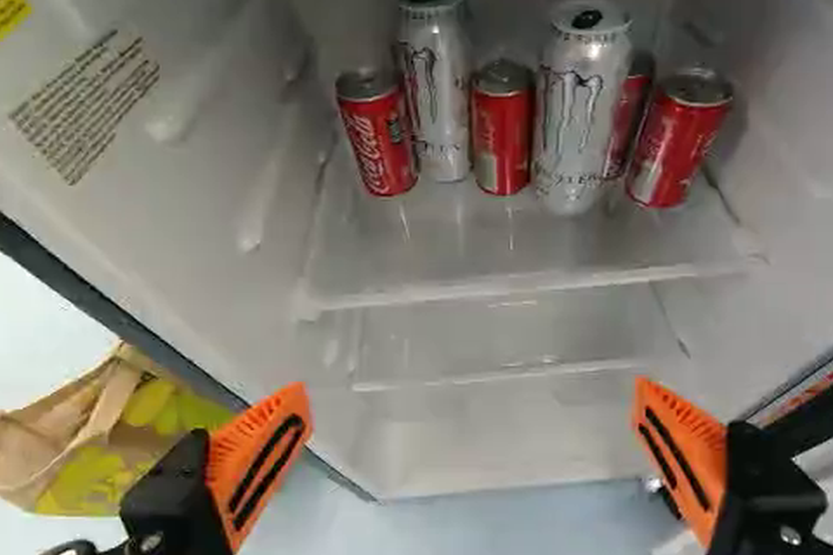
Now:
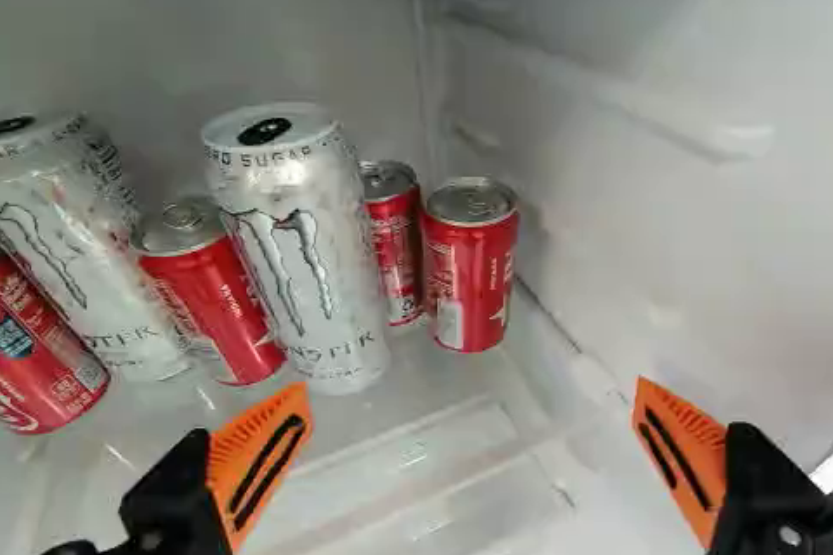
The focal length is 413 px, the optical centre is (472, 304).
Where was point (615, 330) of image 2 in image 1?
[777, 206]
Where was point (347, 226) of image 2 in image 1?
[615, 92]
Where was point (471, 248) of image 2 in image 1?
[685, 123]
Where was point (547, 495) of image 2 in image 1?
[669, 340]
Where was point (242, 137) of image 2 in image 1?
[574, 23]
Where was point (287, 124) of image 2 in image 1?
[599, 15]
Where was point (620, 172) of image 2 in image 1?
[825, 80]
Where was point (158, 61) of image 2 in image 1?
out of view
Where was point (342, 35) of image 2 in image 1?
out of view
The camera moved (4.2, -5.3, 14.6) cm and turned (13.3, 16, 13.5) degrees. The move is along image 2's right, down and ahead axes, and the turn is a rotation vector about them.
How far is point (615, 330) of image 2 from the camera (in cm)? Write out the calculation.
Same point in image 1: (777, 206)
Lens distortion: small
Corrected for the turn = (777, 206) rotated by (-13.3, -16, -13.5) degrees = (604, 265)
Shift in y = 265 - 330 = -65 px
Pixels from centre = 265 - 304 = -39 px
Depth = (focal length × move down - pixels from centre × move ahead) / shift = (413 × (-5.3) - (-39) × 14.6) / (-65) = (-2188.9 - (-569.4)) / (-65) = -1619.5 / (-65) = 24.9 cm
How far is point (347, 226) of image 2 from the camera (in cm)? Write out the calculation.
Same point in image 1: (615, 92)
Lens distortion: small
Corrected for the turn = (615, 92) rotated by (-13.3, -16, -13.5) degrees = (452, 196)
Shift in x = 452 - 347 = 105 px
Pixels from centre = 452 - 472 = -20 px
Depth = (focal length × move right - pixels from centre × move ahead) / shift = (413 × 4.2 - (-20) × 14.6) / 105 = (1734.6 - (-292)) / 105 = 2026.6 / 105 = 19.3 cm
